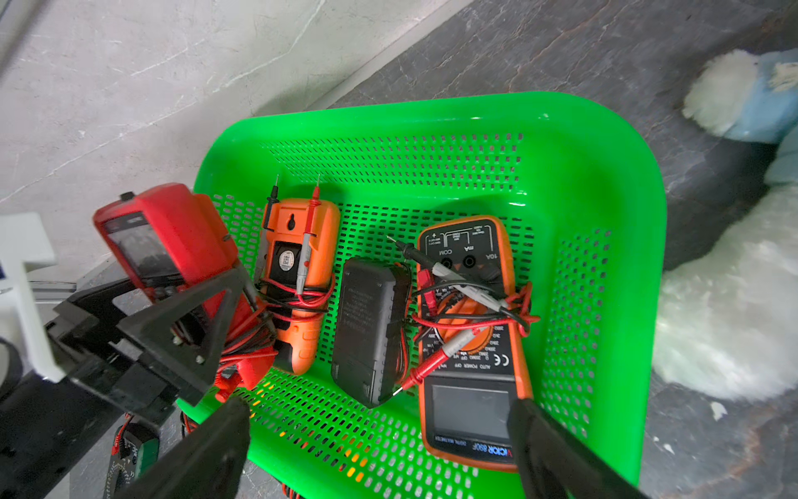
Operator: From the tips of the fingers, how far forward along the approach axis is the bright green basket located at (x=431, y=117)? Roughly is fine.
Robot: 15 centimetres
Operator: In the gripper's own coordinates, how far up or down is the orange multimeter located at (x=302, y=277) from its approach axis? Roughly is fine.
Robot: 6 centimetres down
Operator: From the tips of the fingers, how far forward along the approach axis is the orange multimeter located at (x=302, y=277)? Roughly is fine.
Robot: 17 centimetres
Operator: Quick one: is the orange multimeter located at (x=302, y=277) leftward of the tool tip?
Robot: yes
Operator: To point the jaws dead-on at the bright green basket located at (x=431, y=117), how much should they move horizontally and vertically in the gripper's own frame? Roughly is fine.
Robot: 3 centimetres right, 8 centimetres up
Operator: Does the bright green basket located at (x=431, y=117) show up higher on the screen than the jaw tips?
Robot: yes
